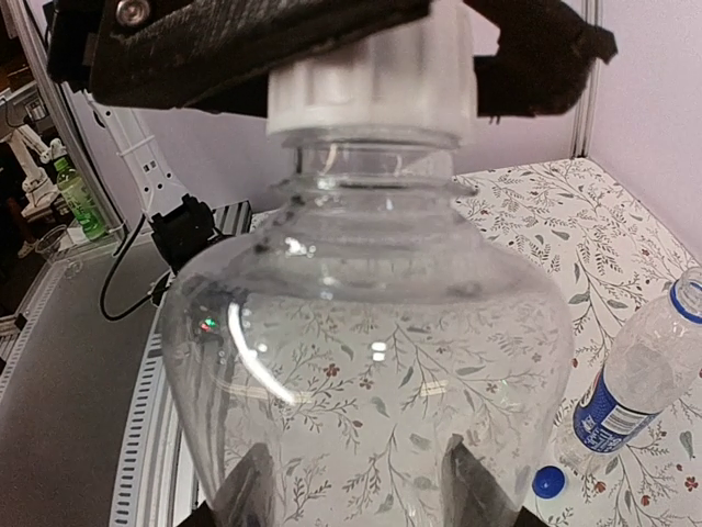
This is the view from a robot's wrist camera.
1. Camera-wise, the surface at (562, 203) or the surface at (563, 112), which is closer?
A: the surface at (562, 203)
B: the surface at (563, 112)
B: the surface at (563, 112)
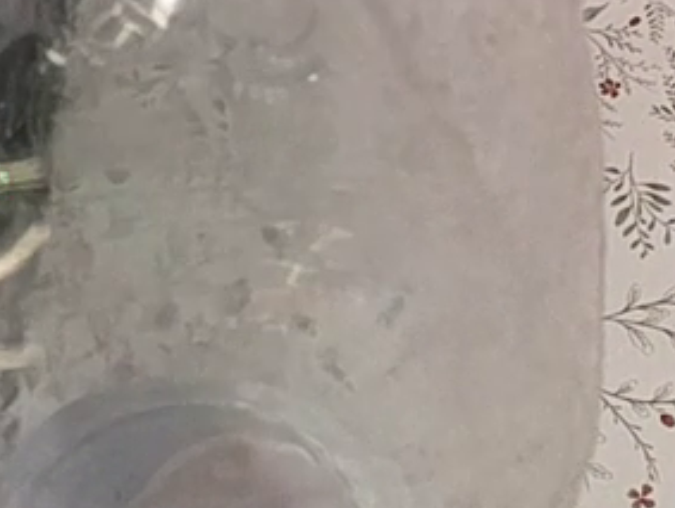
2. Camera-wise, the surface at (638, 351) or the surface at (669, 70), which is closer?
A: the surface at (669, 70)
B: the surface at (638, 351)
B: the surface at (638, 351)
